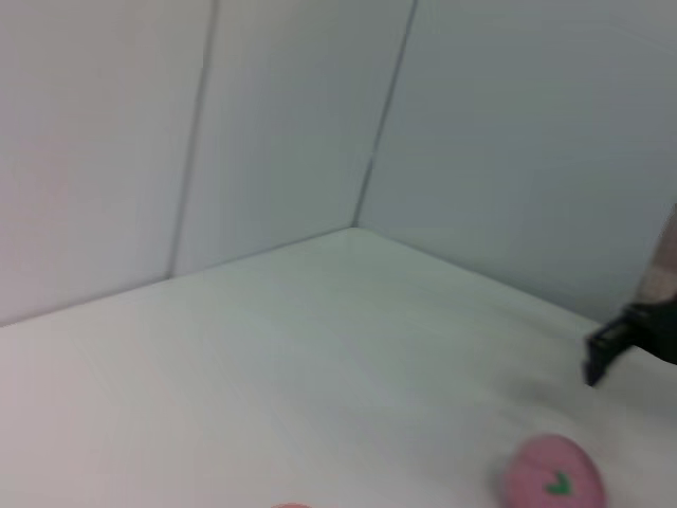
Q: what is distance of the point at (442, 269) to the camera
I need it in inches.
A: 33.8
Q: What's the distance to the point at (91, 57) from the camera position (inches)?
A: 17.6
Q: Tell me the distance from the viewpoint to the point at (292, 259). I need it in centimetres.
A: 74.3
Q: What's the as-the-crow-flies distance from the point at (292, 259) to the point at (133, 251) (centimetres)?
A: 22.6
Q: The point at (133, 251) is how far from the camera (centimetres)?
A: 55.4
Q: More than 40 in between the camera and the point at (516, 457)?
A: no
